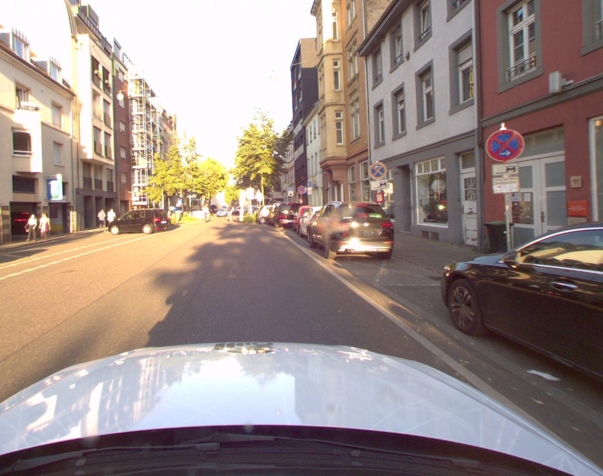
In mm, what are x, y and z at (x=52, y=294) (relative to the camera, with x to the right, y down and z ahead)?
(-4718, 1085, 6266)

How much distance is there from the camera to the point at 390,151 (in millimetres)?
17748

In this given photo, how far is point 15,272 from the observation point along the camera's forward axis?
915 cm

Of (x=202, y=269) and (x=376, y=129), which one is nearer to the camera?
(x=202, y=269)

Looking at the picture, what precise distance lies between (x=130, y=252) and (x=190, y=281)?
6.70 meters

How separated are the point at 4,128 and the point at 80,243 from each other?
7670 mm

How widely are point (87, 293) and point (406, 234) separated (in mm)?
13447

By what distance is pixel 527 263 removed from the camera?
4.02m

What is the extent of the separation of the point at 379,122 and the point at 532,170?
34.1ft

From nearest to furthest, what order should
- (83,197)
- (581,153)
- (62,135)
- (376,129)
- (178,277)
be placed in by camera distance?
(178,277), (581,153), (376,129), (62,135), (83,197)

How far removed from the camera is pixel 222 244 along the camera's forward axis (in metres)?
14.5

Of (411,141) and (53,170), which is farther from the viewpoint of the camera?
(53,170)

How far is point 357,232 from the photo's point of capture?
10276mm

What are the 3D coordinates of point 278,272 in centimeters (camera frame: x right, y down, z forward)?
(-60, 79, 859)

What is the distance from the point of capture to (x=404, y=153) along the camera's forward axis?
16.2 m

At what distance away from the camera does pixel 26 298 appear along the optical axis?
19.9ft

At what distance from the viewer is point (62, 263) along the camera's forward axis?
34.9 feet

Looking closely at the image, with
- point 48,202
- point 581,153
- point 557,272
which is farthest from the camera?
point 48,202

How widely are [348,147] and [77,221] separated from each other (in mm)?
20897

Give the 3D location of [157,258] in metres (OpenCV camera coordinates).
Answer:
(-4.55, 0.66, 10.89)

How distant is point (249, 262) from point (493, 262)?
6.62 metres

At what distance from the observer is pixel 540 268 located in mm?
3693

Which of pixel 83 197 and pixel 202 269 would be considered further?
pixel 83 197
